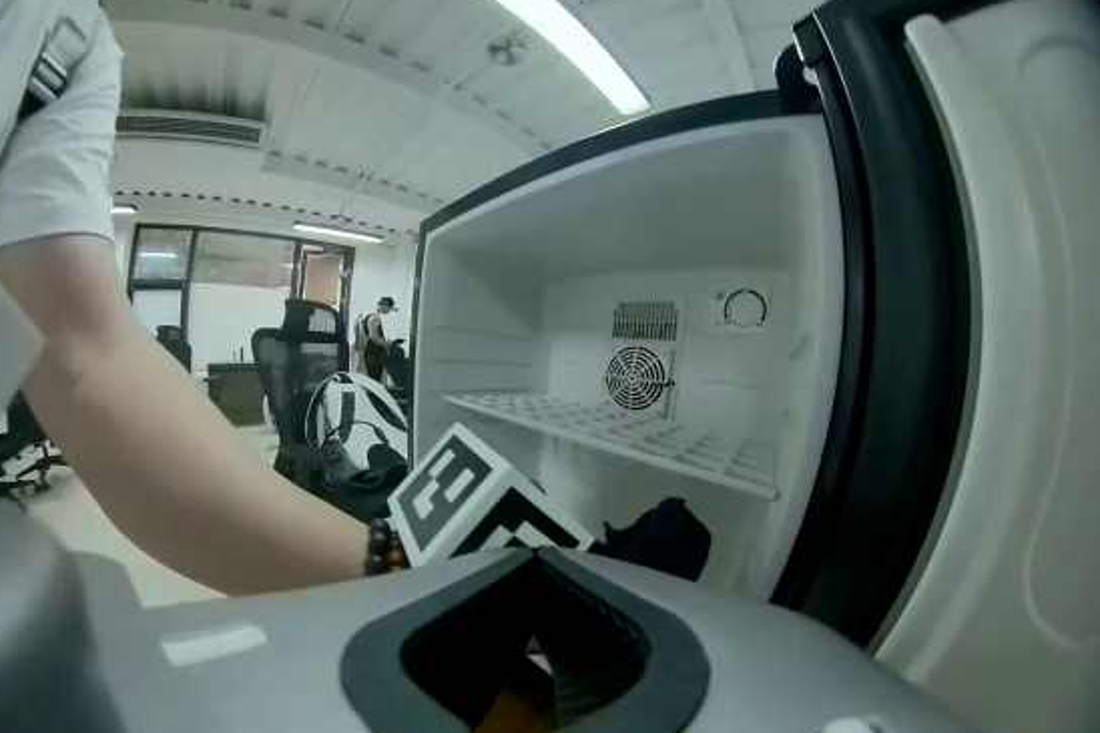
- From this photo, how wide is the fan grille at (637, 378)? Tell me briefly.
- Looks like 3.1 inches.
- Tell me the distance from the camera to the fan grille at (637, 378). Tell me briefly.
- About 14.6 inches from the camera.
